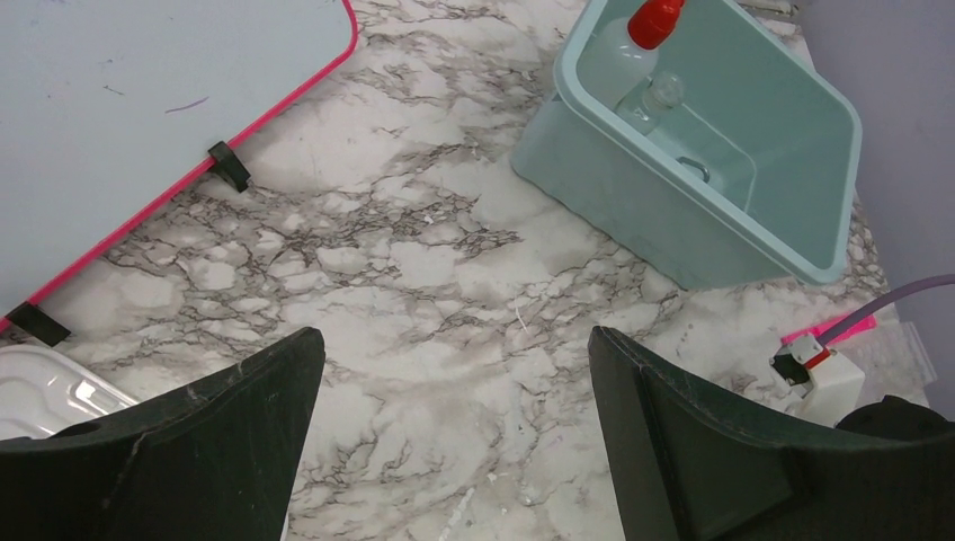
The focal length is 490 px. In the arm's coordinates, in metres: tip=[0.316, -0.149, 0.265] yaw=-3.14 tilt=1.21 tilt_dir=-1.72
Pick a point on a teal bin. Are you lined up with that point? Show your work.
Teal bin: pixel (753, 225)
Where the gripper would land if lowered vertically: (347, 396)
Gap right in the picture ≈ 0.272 m
Gap up in the picture ≈ 0.123 m
Picture right, in the arm's axes = (cos(yaw), sin(yaw)) = (cos(-3.14), sin(-3.14)) = (-1.000, -0.002)
Picture up, in the arm's axes = (-sin(yaw), cos(yaw)) = (0.002, -1.000)
Move = gap right × picture right + gap up × picture up = 0.272 × (-1.000, -0.002) + 0.123 × (0.002, -1.000) = (-0.272, -0.124) m
Goal = tip + move = (0.316, -0.149) + (-0.272, -0.124) = (0.044, -0.273) m
Distance to move = √((-0.272)² + (-0.124)²) = 0.299 m
Lined up (within 0.02 m)? 0.299 ≥ 0.02, so no
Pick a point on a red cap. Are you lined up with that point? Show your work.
Red cap: pixel (651, 25)
Where the gripper would land if lowered vertically: (347, 396)
Gap right in the picture ≈ 0.202 m
Gap up in the picture ≈ 0.295 m
Picture right, in the arm's axes = (cos(yaw), sin(yaw)) = (cos(-3.14), sin(-3.14)) = (-1.000, -0.002)
Picture up, in the arm's axes = (-sin(yaw), cos(yaw)) = (0.002, -1.000)
Move = gap right × picture right + gap up × picture up = 0.202 × (-1.000, -0.002) + 0.295 × (0.002, -1.000) = (-0.201, -0.295) m
Goal = tip + move = (0.316, -0.149) + (-0.201, -0.295) = (0.115, -0.444) m
Distance to move = √((-0.201)² + (-0.295)²) = 0.357 m
Lined up (within 0.02 m)? 0.357 ≥ 0.02, so no
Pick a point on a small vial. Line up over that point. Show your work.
Small vial: pixel (651, 100)
Where the gripper would land if lowered vertically: (347, 396)
Gap right in the picture ≈ 0.249 m
Gap up in the picture ≈ 0.275 m
Picture right, in the arm's axes = (cos(yaw), sin(yaw)) = (cos(-3.14), sin(-3.14)) = (-1.000, -0.002)
Picture up, in the arm's axes = (-sin(yaw), cos(yaw)) = (0.002, -1.000)
Move = gap right × picture right + gap up × picture up = 0.249 × (-1.000, -0.002) + 0.275 × (0.002, -1.000) = (-0.248, -0.275) m
Goal = tip + move = (0.316, -0.149) + (-0.248, -0.275) = (0.068, -0.424) m
Distance to move = √((-0.248)² + (-0.275)²) = 0.370 m
Lined up before moving (within 0.02 m)? 0.370 ≥ 0.02, so no
